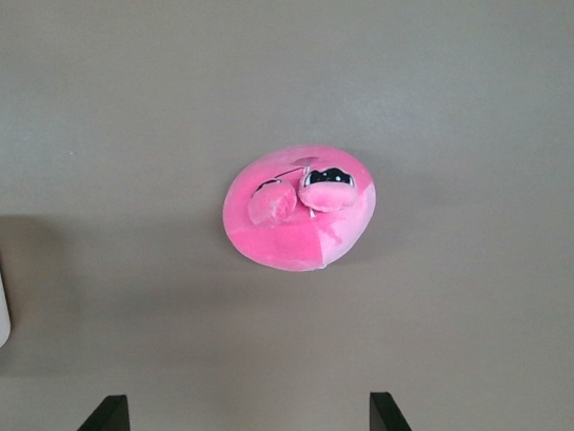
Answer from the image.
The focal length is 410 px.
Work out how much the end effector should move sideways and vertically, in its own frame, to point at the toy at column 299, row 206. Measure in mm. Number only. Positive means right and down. 36, -77
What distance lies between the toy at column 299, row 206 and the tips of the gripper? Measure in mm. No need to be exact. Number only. 277
